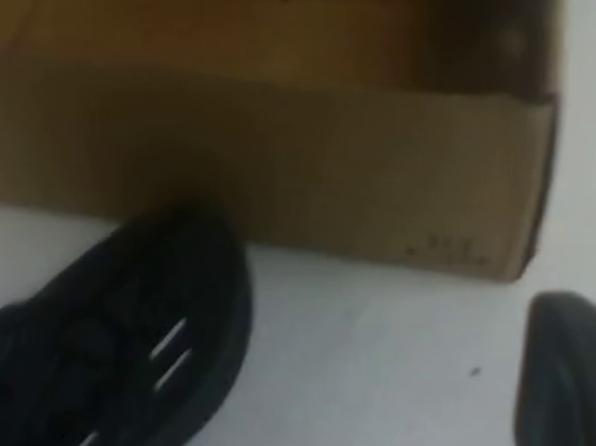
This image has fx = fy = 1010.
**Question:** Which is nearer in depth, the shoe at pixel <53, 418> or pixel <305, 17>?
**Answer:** The shoe at pixel <53, 418>

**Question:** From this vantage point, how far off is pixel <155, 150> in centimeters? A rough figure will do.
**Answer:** 47 cm

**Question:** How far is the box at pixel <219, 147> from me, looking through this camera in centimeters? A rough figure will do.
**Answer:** 45 cm

